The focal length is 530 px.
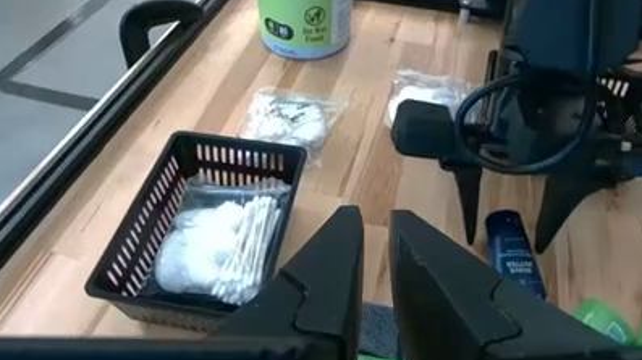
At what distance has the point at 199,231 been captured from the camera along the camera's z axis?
395mm

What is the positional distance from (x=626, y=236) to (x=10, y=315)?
0.477 m

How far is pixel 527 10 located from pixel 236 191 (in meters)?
0.249

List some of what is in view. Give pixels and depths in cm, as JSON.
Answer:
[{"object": "tube", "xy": [515, 255], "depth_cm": 37.5}]

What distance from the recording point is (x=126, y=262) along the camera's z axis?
369 mm

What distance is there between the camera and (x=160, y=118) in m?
0.529

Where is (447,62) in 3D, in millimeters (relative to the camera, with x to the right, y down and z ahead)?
(147, -138, 602)

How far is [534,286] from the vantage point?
358 mm

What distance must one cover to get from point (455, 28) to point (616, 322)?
0.426 metres

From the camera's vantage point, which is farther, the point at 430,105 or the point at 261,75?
the point at 261,75

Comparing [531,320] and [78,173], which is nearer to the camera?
[531,320]

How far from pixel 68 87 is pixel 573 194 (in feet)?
6.789

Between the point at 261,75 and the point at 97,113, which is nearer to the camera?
the point at 97,113

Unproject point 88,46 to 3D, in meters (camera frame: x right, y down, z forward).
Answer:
(-1.014, -0.586, 2.253)

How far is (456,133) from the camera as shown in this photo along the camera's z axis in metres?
0.346

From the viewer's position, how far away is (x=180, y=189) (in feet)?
1.422

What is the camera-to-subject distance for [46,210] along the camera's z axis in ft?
1.444

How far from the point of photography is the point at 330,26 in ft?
1.898
